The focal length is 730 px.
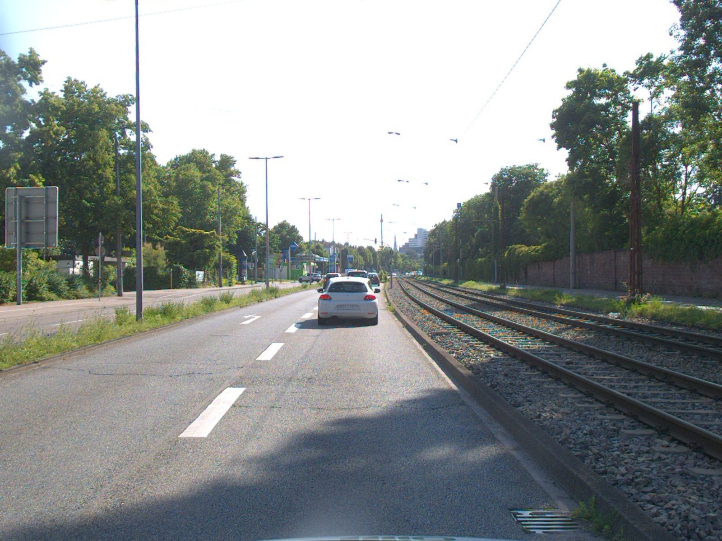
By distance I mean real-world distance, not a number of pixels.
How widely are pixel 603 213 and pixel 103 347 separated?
36602 millimetres

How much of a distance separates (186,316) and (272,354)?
1019cm

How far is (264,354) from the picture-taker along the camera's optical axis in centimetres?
1386

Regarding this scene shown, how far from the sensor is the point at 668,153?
119 ft

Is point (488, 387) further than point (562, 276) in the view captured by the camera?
No

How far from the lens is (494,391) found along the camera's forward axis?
8.79 meters

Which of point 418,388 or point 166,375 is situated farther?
point 166,375

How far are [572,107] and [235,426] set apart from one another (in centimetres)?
3843

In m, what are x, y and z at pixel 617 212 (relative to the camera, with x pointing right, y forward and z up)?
(15.12, 42.95, 3.27)

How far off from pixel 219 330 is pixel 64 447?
13.7m

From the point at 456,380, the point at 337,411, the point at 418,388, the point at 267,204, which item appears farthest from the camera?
the point at 267,204

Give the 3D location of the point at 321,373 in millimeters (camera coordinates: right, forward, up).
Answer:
(-627, 11524, -1549)

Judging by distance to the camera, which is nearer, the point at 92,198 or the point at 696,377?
the point at 696,377

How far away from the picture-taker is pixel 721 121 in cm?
2737

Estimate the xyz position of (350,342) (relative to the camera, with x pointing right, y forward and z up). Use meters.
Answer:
(-0.24, 16.34, -1.55)

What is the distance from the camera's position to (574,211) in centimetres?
4928

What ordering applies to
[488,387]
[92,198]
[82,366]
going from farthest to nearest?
[92,198], [82,366], [488,387]

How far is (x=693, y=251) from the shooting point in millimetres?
31805

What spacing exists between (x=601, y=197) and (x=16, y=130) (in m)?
36.8

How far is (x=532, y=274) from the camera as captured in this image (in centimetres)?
6615

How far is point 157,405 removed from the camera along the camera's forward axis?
8487 millimetres

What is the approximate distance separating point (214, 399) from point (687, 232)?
28729mm

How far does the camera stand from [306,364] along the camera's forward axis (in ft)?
41.0
